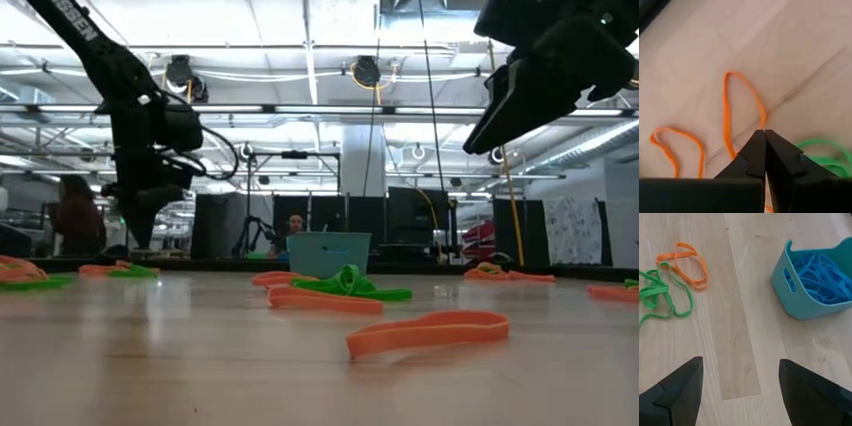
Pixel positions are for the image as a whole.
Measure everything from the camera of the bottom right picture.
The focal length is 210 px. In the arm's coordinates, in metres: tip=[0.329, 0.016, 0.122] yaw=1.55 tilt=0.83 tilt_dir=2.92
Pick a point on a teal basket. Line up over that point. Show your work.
Teal basket: at (830, 278)
Where the gripper would land: (706, 398)
Gap right in the picture ≈ 0.168 m
Gap up in the picture ≈ 0.167 m
Picture right, in the arm's axes = (cos(yaw), sin(yaw)) = (cos(1.55), sin(1.55)) = (0.021, 1.000)
Picture up, in the arm's axes = (-sin(yaw), cos(yaw)) = (-1.000, 0.021)
Move = gap right × picture right + gap up × picture up = 0.168 × (0.021, 1.000) + 0.167 × (-1.000, 0.021) = (-0.163, 0.172) m
Goal = tip + move = (0.329, 0.016) + (-0.163, 0.172) = (0.166, 0.188) m
Distance to move = √((-0.163)² + 0.172²) = 0.237 m
Lined up before the move (within 0.02 m)? 0.237 ≥ 0.02, so no
